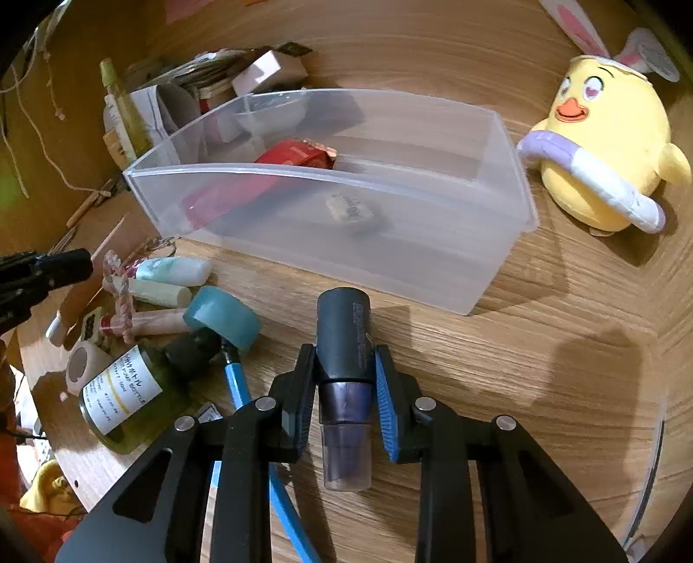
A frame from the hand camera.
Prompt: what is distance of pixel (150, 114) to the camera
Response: Approximately 22.2 cm.

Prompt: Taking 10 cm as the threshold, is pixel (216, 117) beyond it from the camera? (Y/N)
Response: Y.

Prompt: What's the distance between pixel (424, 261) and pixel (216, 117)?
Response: Approximately 24.0 cm.

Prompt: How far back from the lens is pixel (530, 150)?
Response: Approximately 16.8 cm.

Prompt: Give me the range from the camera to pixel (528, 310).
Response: Approximately 13.6 cm.

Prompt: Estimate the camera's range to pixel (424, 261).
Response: Approximately 11.8 cm.

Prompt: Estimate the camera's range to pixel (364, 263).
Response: Approximately 13.7 cm.

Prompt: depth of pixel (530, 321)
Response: Approximately 13.1 cm.

